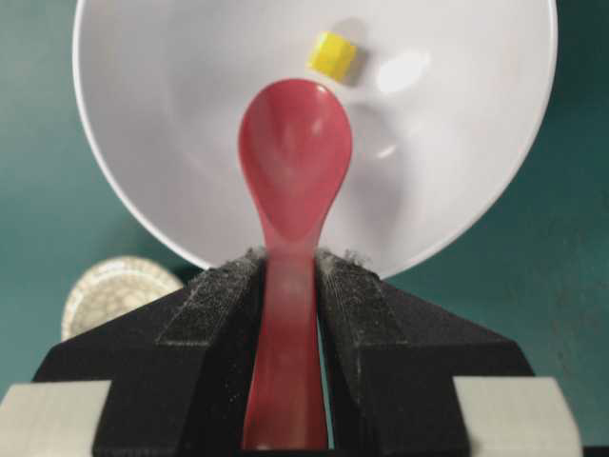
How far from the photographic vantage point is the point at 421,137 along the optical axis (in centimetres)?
23.4

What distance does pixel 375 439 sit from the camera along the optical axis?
0.255 feet

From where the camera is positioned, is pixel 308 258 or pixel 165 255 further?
pixel 165 255

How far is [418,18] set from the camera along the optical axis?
23.3cm

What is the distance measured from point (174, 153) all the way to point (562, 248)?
0.16m

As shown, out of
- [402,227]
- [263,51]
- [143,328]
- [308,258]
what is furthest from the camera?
[263,51]

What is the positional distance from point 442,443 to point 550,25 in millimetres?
145

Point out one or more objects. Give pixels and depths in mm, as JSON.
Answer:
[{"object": "block", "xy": [333, 53], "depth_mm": 233}, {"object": "bowl", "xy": [163, 114], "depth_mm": 230}, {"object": "spoon", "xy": [296, 162], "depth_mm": 179}]

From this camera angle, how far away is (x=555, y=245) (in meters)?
0.25

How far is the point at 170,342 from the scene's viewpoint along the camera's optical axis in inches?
3.46

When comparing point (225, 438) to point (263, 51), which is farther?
point (263, 51)

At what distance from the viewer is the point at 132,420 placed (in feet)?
0.25

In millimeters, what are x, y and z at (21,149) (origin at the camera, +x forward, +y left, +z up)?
(288, 130, 41)

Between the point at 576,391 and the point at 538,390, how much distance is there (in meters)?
0.20

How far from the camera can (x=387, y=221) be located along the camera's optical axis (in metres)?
0.22

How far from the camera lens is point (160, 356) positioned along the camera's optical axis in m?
0.08

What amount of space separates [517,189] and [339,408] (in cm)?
16.7

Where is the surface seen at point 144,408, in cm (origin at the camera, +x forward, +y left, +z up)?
(7.7, 1.9, -2.1)
